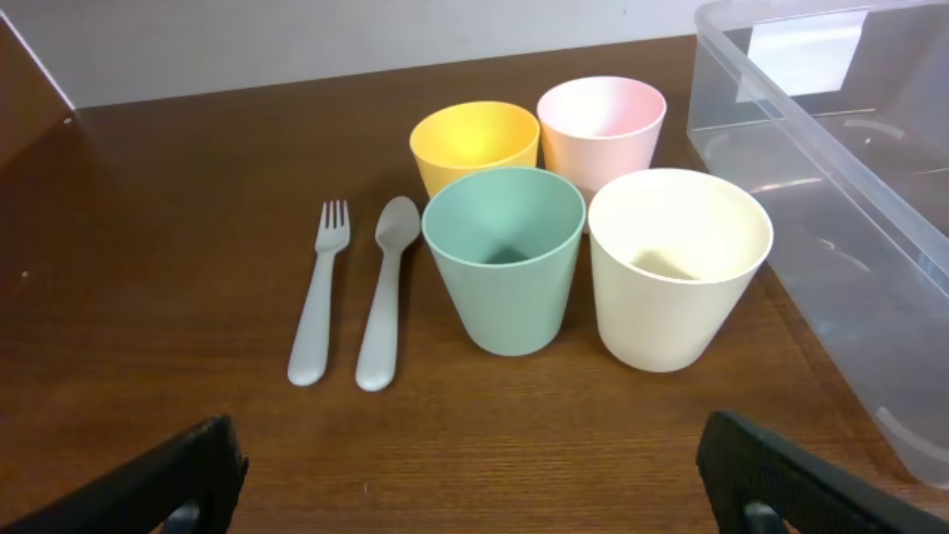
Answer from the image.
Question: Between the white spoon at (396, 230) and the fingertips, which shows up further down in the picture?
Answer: the fingertips

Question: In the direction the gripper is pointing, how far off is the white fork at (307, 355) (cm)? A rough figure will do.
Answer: approximately 16 cm

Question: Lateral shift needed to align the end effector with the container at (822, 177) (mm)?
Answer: right: 163 mm

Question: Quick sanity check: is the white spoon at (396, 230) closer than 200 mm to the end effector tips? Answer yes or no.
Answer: no

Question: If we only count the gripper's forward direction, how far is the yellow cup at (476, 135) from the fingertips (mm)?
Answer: approximately 255 mm

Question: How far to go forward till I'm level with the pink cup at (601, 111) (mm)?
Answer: approximately 264 mm

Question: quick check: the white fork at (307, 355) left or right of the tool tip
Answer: left

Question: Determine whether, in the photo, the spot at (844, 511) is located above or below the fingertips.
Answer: below

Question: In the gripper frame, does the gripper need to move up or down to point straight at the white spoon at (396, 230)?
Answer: down

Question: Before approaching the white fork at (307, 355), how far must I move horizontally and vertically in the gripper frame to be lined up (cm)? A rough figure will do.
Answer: left: 10 cm, down: 10 cm

